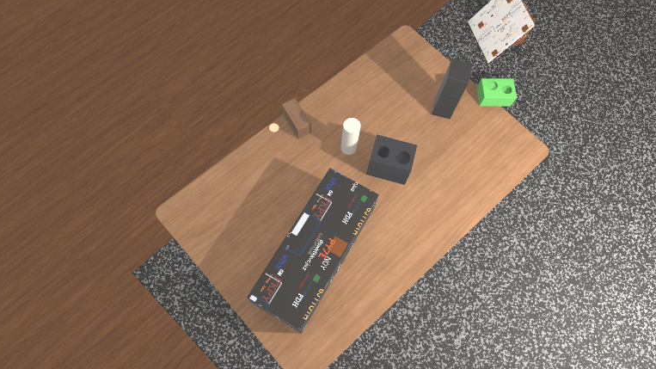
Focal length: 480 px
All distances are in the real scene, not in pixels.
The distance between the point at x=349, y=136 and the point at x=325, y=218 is 150 mm.
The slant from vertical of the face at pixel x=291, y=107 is 90 degrees.
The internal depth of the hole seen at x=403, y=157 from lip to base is 10 mm.
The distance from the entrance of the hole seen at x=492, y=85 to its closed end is 5 mm.
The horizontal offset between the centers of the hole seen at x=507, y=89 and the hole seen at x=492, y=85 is 29 mm.
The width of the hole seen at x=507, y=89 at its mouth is 19 mm.
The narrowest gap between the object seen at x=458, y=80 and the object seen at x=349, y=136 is 161 mm.
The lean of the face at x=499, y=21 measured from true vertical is 34 degrees.
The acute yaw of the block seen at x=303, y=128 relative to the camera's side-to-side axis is 60 degrees.
